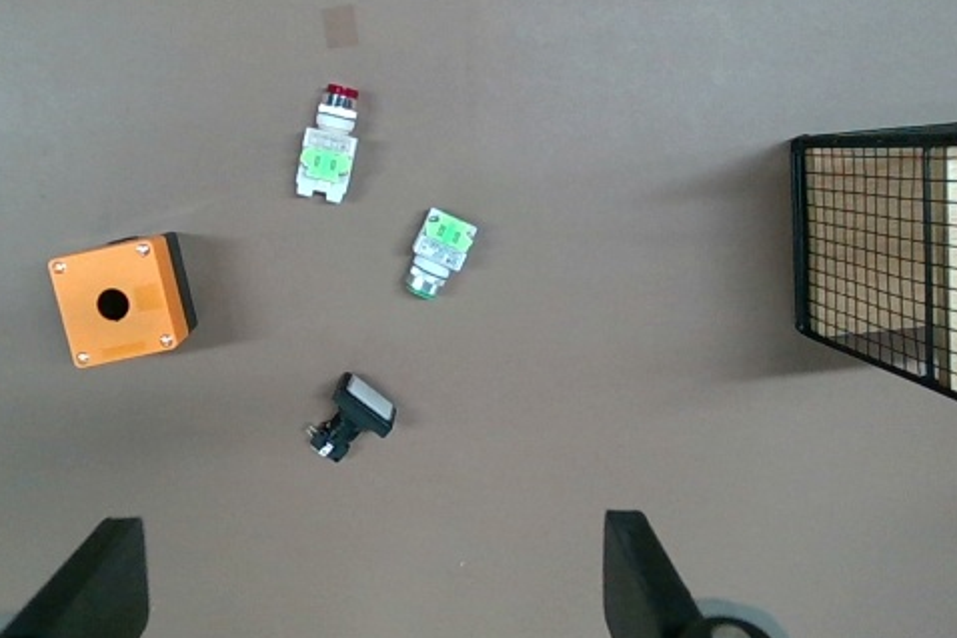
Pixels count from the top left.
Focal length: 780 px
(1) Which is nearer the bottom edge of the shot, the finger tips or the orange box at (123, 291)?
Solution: the finger tips
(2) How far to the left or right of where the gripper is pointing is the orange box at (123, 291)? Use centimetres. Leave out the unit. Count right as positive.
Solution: -19.6
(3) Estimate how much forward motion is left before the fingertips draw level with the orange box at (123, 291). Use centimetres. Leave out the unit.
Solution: 35.8
